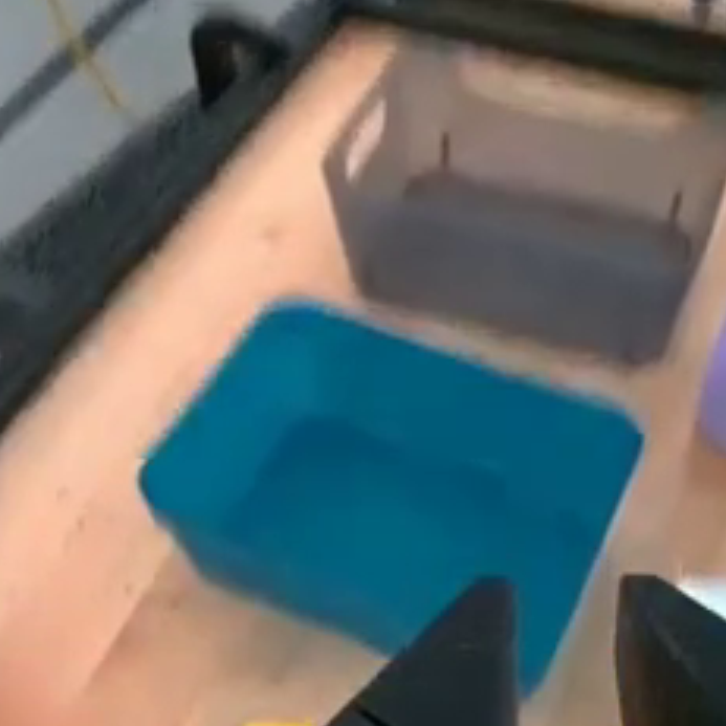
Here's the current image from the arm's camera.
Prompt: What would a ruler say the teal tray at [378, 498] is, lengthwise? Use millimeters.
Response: 190 millimetres.

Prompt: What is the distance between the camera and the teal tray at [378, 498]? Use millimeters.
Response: 483 millimetres.

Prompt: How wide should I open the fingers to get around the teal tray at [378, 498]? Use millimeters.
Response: 131 millimetres.

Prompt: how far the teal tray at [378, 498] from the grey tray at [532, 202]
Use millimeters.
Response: 227 millimetres.

